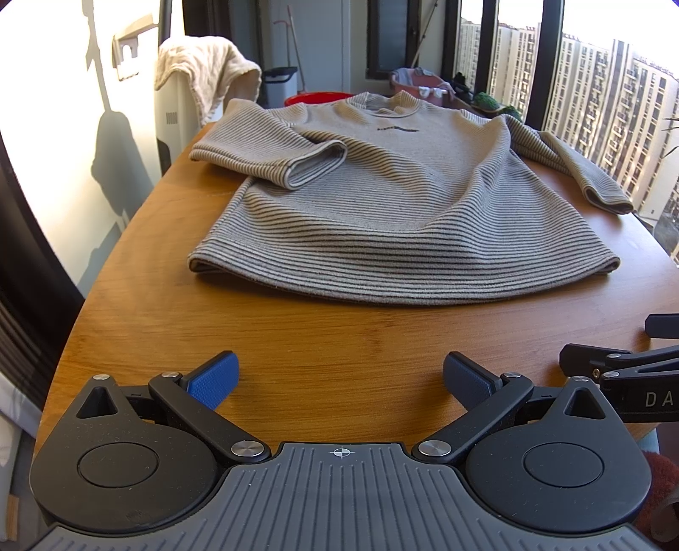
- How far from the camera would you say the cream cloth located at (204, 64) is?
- 0.403 m
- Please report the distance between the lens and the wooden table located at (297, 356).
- 0.158 m
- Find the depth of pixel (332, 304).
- 0.183 m
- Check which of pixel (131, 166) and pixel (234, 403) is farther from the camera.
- Pixel (131, 166)
